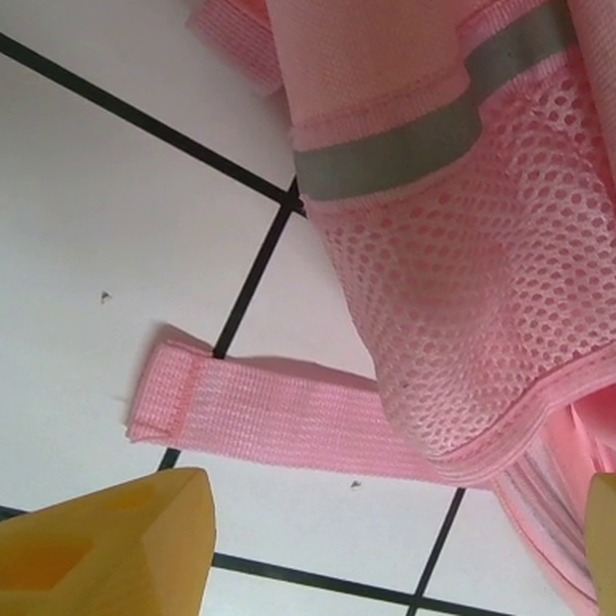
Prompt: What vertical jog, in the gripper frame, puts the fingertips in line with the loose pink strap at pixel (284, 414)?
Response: The up/down move of the end effector in its own frame that lines it up with the loose pink strap at pixel (284, 414) is 5 centimetres down.

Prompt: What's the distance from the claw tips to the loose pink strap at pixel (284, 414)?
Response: The gap between the jaw tips and the loose pink strap at pixel (284, 414) is about 10 centimetres.

